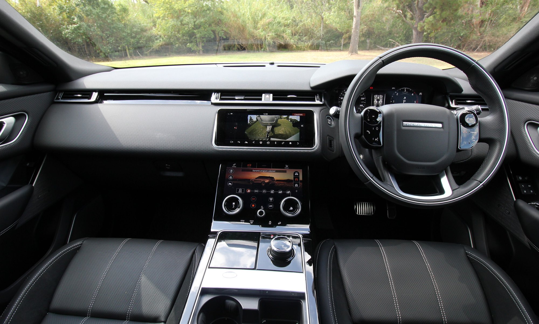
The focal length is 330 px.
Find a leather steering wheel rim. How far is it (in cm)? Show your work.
Pixel: (486, 129)
Edges: (339, 126), (508, 124)
Apparent size = √((508 − 339)² + (126 − 124)²) = 169 px
Physical size ≈ 37.5 cm
Depth = focal length × physical size ÷ apparent size = 330 × 37.5 ÷ 169 = 73.2 cm
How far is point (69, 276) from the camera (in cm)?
79.7
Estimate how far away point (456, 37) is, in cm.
96.0
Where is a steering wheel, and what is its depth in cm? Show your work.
Pixel: (423, 132)
Edges: (342, 144), (507, 121)
Apparent size = √((507 − 342)² + (144 − 121)²) = 167 px
Physical size ≈ 38.0 cm
Depth = focal length × physical size ÷ apparent size = 330 × 38.0 ÷ 167 = 75.1 cm
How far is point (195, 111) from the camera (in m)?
0.99
